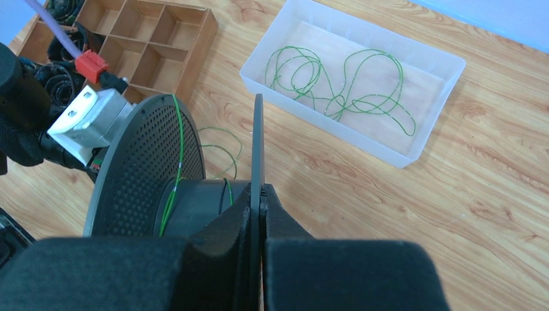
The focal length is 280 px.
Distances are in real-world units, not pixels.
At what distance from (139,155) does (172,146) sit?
4.1 centimetres

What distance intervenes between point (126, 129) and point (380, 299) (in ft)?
0.43

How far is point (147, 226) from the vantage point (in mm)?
153

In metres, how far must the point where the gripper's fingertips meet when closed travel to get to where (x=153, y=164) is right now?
0.06

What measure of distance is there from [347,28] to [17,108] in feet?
1.46

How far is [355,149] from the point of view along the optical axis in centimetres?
43.9

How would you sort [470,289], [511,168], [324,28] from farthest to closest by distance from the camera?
[324,28] > [511,168] > [470,289]

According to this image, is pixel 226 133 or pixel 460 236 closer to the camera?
pixel 460 236

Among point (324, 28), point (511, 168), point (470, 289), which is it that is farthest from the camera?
point (324, 28)

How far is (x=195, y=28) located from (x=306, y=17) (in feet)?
0.70

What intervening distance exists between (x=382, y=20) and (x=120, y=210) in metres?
0.52

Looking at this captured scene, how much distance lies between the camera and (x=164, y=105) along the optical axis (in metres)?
0.17

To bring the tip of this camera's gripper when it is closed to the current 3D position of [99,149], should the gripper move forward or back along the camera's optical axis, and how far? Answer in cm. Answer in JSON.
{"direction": "forward", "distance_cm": 9.8}

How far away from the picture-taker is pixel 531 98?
1.385ft

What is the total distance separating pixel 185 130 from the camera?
0.21 m

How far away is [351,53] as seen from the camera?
1.572 feet

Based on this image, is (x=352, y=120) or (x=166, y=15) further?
(x=166, y=15)

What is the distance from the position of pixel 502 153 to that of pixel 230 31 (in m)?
0.50

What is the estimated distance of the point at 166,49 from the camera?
49.6 cm

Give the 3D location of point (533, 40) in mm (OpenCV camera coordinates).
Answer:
(410, -178, 435)

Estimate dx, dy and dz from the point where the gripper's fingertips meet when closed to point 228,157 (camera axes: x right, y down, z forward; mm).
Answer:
(-67, -14, 316)

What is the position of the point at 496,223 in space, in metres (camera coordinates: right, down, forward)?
(0.315, 0.098, 0.385)

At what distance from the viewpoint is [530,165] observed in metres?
0.40

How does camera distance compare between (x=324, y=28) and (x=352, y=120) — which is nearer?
(x=352, y=120)

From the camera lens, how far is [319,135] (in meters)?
0.45

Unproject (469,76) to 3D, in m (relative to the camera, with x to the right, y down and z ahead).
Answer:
(0.317, -0.124, 0.444)

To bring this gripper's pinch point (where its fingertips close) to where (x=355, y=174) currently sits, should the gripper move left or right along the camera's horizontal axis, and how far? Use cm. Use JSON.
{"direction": "right", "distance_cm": 13.4}
